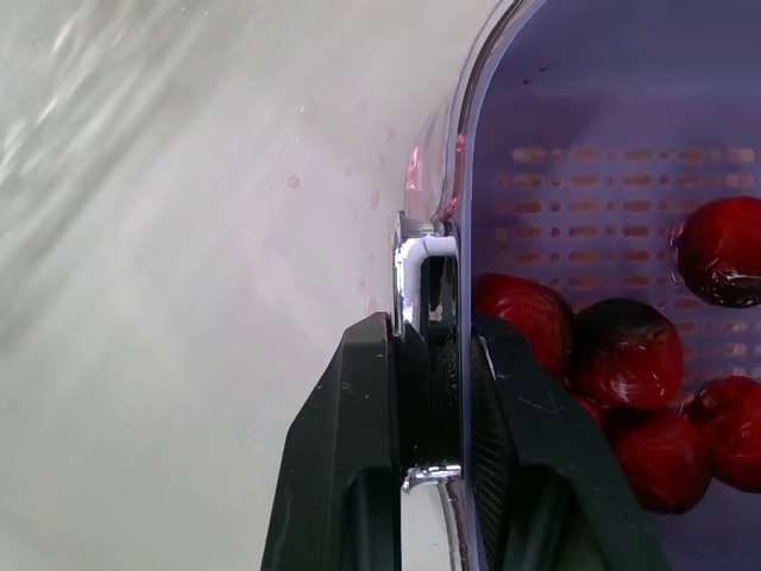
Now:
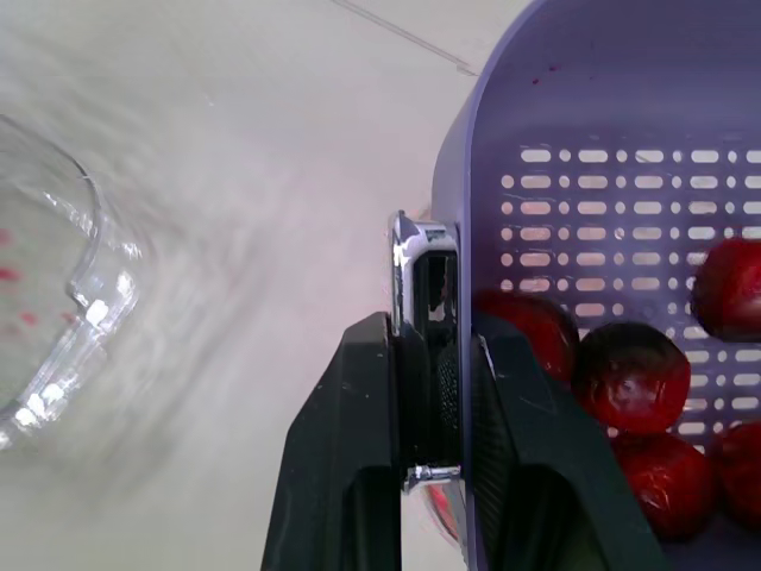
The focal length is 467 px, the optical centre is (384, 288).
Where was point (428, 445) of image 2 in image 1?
on the gripper
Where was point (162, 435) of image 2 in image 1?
[18, 297]
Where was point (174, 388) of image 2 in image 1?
[40, 219]
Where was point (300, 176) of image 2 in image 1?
out of view
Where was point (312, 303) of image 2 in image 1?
[302, 109]
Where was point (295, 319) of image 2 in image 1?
[269, 132]
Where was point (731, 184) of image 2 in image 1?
out of view
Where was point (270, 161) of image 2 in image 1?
out of view
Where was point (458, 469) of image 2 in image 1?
on the gripper
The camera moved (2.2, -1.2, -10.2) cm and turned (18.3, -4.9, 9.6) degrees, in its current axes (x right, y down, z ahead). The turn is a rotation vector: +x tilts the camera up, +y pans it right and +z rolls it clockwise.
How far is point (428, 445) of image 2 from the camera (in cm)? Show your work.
In image 1: it moves with the camera, so can't triangulate
Estimated depth ≈ 7.5 cm
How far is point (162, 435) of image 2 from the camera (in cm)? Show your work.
In image 1: (18, 297)
Lens distortion: small
Without the rotation = (18, 297) rotated by (-18.3, 4.9, -9.6) degrees = (72, 507)
Shift in x = 72 - 162 = -90 px
Pixels from centre = 72 - 384 = -312 px
Depth = (focal length · move right - pixels from centre · move ahead) / shift = (467 · 2.2 - (-312) · (-10.2)) / (-90) = (1027.4 - 3182.4) / (-90) = -2155 / (-90) = 23.9 cm
